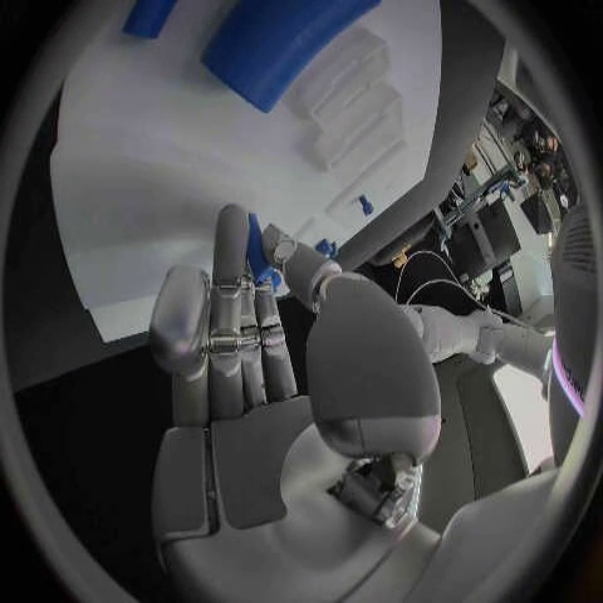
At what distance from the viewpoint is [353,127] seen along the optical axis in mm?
97

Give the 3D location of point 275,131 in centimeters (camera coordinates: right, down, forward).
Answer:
(-1.2, -8.2, 8.2)

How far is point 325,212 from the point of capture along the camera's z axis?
18.9cm

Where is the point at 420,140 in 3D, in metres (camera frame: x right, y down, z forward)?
(0.141, -0.146, 0.128)

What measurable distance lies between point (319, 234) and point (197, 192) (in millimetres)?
169

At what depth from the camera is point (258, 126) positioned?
0.075 m

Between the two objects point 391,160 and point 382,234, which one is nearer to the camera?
point 391,160

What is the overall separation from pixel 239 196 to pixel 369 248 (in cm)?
50.5

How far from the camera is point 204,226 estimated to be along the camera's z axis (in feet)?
0.383

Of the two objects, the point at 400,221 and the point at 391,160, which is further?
the point at 400,221

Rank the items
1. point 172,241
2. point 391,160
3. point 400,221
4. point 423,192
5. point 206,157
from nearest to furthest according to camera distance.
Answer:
point 206,157 → point 172,241 → point 391,160 → point 423,192 → point 400,221

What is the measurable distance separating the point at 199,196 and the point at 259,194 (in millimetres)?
47

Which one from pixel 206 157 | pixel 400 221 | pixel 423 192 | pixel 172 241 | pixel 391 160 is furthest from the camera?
pixel 400 221

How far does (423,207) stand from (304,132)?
531 millimetres

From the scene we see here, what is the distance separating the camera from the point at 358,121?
93 mm

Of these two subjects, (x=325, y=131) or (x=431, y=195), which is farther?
(x=431, y=195)

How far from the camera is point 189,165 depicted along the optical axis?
73 mm

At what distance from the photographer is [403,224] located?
0.466 meters

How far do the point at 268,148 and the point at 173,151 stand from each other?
5.7 centimetres

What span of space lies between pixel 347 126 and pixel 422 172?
20.9 cm

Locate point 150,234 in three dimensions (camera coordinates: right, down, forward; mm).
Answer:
(-101, -37, 87)

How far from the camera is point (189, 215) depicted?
99mm

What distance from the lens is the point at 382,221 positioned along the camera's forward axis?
337mm
